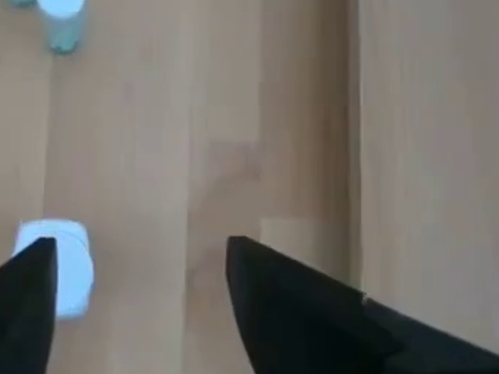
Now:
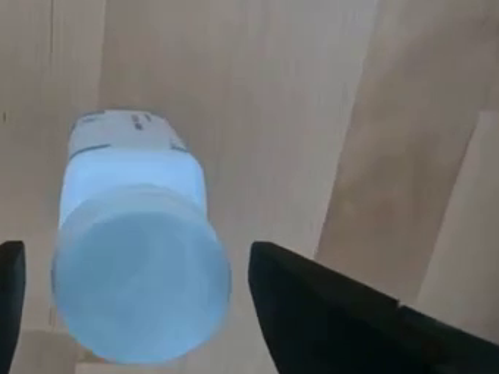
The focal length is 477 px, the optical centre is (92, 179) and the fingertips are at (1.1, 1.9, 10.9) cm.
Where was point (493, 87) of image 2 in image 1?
[263, 204]
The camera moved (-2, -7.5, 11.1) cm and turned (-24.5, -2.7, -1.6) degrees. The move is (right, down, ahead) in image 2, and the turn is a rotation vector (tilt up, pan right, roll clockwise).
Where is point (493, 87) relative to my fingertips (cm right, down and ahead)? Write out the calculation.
Match in image 1: (263, 204)
Lens distortion: small
Corrected for the turn = (263, 204) rotated by (24.5, 2.7, 1.6) degrees = (305, -5)
Shift in x = 305 - 493 = -188 px
Pixels from centre = 305 - 92 = 213 px
Depth = (focal length · move right - pixels from centre · move ahead) / shift = (477 · (-2) - 213 · 11.1) / (-188) = (-954 - 2364.3) / (-188) = -3318.3 / (-188) = 17.7 cm
Right of the camera ≈ 15.1 cm
Down from the camera ≈ -3.5 cm
From the fingertips = (right, down, depth) - fingertips = (15.1, -3.5, 17.7) - (1.1, 1.9, 10.9) = (14.0, -5.4, 6.8) cm
Between the fingers? no
